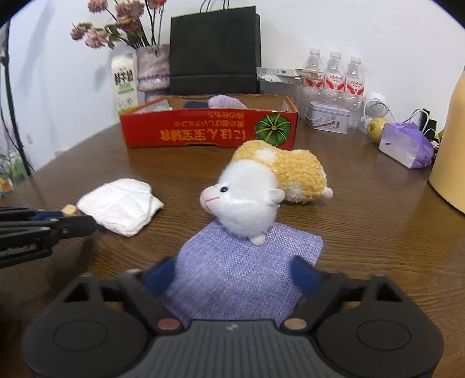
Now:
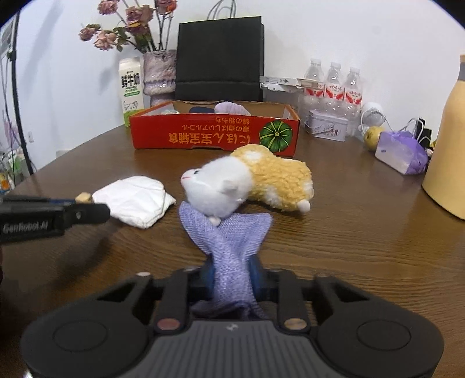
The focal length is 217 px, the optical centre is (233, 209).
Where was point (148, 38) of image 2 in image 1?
[139, 33]
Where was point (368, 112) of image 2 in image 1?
[370, 103]
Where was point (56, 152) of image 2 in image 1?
[55, 152]
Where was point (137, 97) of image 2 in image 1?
[131, 94]
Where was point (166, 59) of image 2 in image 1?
[159, 54]
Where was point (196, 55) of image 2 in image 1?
[189, 49]
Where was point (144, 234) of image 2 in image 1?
[129, 242]
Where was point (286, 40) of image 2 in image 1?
[282, 30]
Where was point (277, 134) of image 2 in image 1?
[274, 128]
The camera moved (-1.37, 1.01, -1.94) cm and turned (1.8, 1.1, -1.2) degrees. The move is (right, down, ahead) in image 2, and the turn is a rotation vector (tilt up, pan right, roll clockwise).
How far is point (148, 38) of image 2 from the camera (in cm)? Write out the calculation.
Match in image 1: (139, 33)
Lens distortion: too large to triangulate
Depth ≈ 45.8 cm
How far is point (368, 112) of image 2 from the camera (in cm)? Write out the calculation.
Match in image 1: (370, 103)
Lens distortion: too large to triangulate
Depth ≈ 49.4 cm
